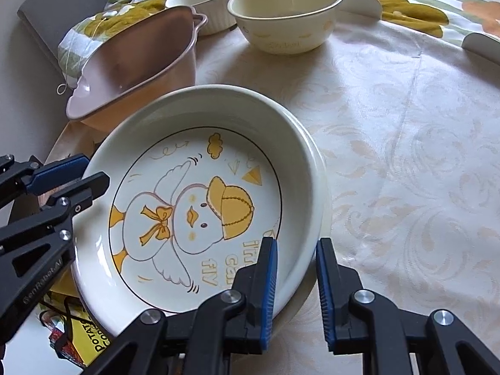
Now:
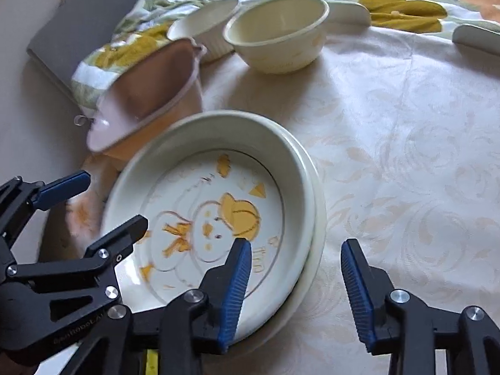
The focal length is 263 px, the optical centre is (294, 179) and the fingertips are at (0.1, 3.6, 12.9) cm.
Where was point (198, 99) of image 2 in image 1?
[192, 72]
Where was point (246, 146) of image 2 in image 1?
[242, 126]
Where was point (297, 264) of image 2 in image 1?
[300, 266]
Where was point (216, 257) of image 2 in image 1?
[201, 248]
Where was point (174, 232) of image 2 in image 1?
[153, 216]
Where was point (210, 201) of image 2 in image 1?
[196, 184]
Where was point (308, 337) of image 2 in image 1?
[299, 343]
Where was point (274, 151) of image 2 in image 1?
[276, 134]
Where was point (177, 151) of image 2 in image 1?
[163, 125]
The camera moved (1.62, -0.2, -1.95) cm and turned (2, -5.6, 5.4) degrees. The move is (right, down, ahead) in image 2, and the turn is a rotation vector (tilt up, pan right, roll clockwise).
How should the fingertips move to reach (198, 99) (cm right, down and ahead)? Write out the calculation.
Match in image 1: (192, 72)
Lens distortion: too large to triangulate
Estimated depth: about 23.5 cm
Right of the camera: about -9.4 cm
Down from the camera: about -7.8 cm
From the fingertips = (right, down, depth) - fingertips = (-9.4, -7.8, 23.5) - (0.1, 3.6, 12.9) = (-9.5, -11.4, 10.6) cm
Between the fingers? no
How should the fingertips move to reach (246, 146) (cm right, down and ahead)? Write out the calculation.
Match in image 1: (242, 126)
Lens distortion: small
Corrected for the turn = (242, 126) rotated by (-2, 5.6, -5.4) degrees = (264, 140)
Disparity in x = 264 - 246 = 18 px
Pixels from centre = 264 - 294 = -30 px
Depth = (focal length * move right - pixels from centre * move ahead) / disparity = (263 * 1.62 - (-30) * (-1.95)) / 18 = (426.06 - 58.5) / 18 = 367.56 / 18 = 20.4 cm
Right of the camera = (x - centre x) * depth / focal length = (246 - 294) * 20.4 / 263 = -3.7 cm
Down from the camera = (y - centre y) * depth / focal length = (146 - 179) * 20.4 / 263 = -2.6 cm
From the fingertips = (right, down, depth) - fingertips = (-3.7, -2.6, 20.4) - (0.1, 3.6, 12.9) = (-3.8, -6.2, 7.5) cm
Between the fingers? no
